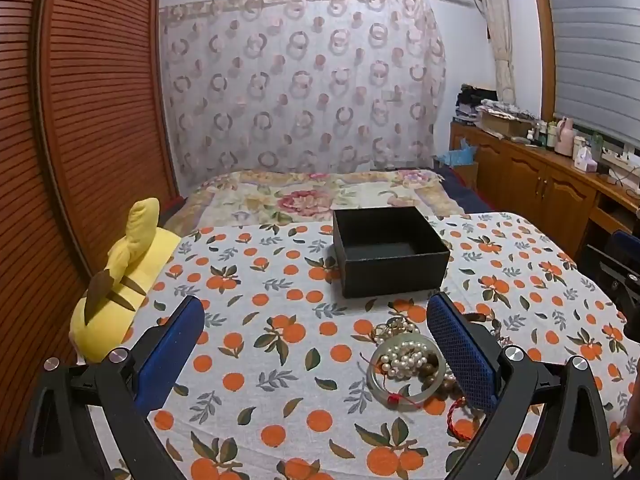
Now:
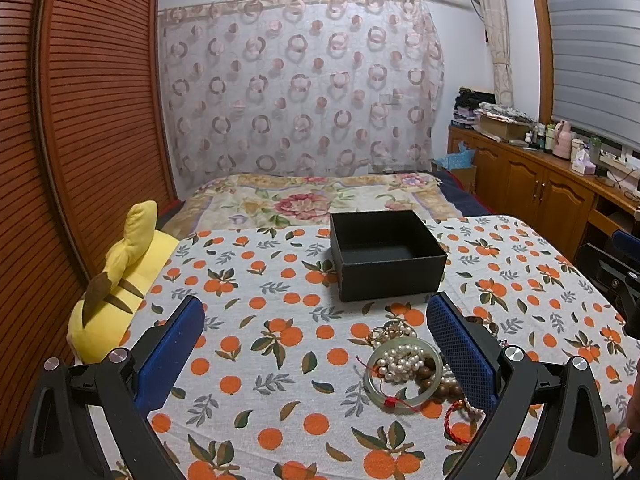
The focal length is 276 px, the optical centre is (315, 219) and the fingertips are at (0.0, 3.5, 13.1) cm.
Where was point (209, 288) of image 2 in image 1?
[212, 285]
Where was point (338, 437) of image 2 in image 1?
[342, 433]
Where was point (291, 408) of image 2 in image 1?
[295, 404]
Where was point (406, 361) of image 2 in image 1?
[409, 358]
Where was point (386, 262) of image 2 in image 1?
[389, 258]
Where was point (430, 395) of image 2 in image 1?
[433, 391]
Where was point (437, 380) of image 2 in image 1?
[440, 376]
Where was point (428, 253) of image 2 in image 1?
[431, 250]
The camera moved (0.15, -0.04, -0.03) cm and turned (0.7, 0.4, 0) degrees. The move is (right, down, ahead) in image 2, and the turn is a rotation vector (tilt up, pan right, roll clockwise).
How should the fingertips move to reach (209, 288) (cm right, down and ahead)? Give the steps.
Match in image 1: (212, 285)
Lens distortion: small
Corrected for the turn = (212, 285) rotated by (-0.7, -0.4, 0) degrees = (209, 289)
Disparity in y = 289 - 288 = 1 px, too small to triangulate
Depth ≈ 34.1 cm
Right of the camera ≈ -14.0 cm
Down from the camera ≈ 9.3 cm
Offset = (right, down, depth) - fingertips = (-14.0, 9.3, 34.1) - (0.0, 3.5, 13.1) = (-14.0, 5.8, 21.0) cm
If I closed now, would that point be between the fingertips? no
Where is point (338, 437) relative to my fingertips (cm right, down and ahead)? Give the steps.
Match in image 1: (342, 433)
Lens distortion: too large to triangulate
Depth ≈ 17.0 cm
Right of the camera ≈ 1.9 cm
Down from the camera ≈ 17.6 cm
Offset = (right, down, depth) - fingertips = (1.9, 17.6, 17.0) - (0.0, 3.5, 13.1) = (1.9, 14.1, 3.9) cm
If I closed now, would that point be between the fingertips? no
